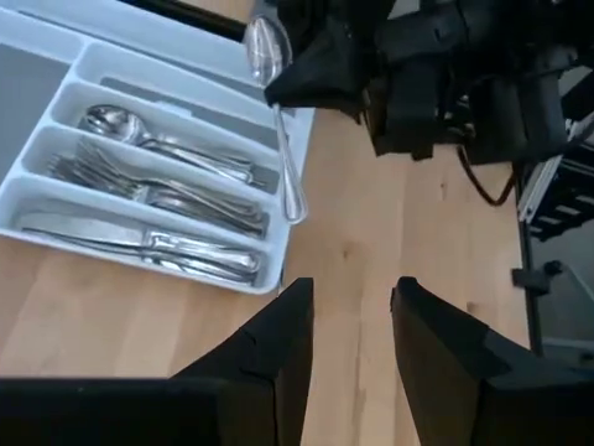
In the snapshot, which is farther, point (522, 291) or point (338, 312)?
point (522, 291)

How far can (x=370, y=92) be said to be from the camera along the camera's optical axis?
300 millimetres

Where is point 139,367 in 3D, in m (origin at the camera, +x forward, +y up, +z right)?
(0.382, -0.135, -0.147)

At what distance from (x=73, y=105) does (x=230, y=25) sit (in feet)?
0.80

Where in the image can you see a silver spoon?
(282, 136)

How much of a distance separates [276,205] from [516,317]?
341 millimetres

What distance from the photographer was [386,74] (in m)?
0.28

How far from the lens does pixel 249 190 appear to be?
1.496 ft

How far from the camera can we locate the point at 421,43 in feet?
0.89

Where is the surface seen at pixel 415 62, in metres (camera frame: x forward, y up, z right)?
(0.276, 0.112, 0.083)

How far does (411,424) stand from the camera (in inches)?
16.38

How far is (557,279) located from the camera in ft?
4.92

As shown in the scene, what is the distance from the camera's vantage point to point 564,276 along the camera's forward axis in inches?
59.54

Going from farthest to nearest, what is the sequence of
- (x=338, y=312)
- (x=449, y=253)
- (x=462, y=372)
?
(x=449, y=253)
(x=338, y=312)
(x=462, y=372)

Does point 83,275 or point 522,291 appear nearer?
point 83,275

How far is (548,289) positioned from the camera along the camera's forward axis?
52.5 cm

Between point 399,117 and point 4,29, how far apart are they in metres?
0.46

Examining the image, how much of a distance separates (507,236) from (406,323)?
0.53 metres
